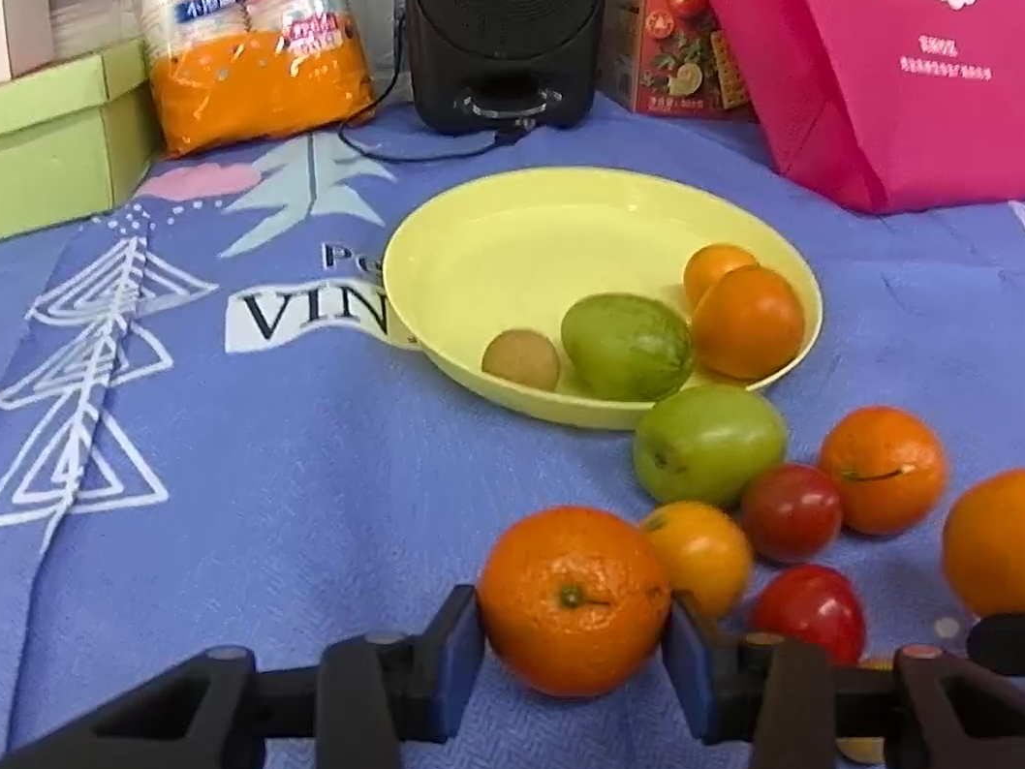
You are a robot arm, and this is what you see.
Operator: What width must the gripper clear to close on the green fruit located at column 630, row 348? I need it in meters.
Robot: Roughly 0.043m.
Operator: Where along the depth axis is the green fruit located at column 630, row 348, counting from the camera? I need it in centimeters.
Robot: Roughly 23.4cm.
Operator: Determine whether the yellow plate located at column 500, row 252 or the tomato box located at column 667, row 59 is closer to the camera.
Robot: The yellow plate.
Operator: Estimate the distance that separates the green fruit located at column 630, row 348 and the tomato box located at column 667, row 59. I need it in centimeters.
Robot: Roughly 31.8cm.
